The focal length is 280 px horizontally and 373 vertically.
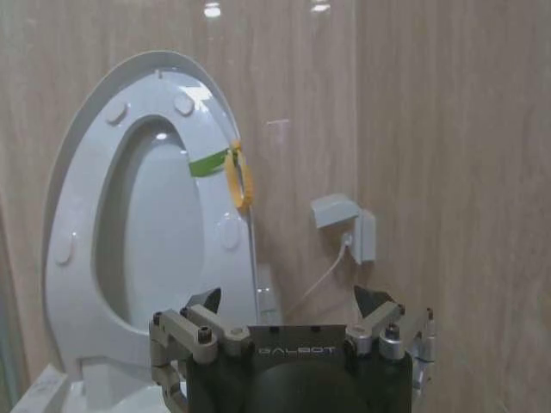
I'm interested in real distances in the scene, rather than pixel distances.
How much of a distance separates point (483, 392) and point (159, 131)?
59.9cm

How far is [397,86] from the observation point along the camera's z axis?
0.579m

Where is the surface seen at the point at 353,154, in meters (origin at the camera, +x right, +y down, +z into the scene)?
(0.202, -0.117, 0.778)

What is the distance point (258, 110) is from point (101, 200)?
16.88 inches

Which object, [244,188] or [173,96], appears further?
[173,96]

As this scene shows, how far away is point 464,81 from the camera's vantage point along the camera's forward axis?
0.384 metres

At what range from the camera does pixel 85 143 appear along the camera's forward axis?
0.526m

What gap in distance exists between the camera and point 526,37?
0.966 feet

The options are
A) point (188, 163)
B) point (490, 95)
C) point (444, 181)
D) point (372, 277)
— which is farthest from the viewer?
point (372, 277)

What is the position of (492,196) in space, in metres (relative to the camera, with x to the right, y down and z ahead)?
(0.255, -0.012, 0.336)

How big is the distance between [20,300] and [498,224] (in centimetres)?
110.4

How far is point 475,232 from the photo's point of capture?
36.3 cm

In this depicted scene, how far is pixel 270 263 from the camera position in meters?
0.800

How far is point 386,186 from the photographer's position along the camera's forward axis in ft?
2.073

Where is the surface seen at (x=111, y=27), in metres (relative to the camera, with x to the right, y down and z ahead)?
(-0.467, -0.378, 0.759)

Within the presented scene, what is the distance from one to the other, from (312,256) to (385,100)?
359 millimetres

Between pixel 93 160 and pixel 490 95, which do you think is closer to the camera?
pixel 490 95

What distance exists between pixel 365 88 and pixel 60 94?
0.837 metres

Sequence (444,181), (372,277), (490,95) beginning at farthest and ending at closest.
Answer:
1. (372,277)
2. (444,181)
3. (490,95)

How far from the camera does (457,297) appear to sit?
39.8cm

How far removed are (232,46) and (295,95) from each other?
0.660 ft

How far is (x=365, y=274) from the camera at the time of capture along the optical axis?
0.755 meters
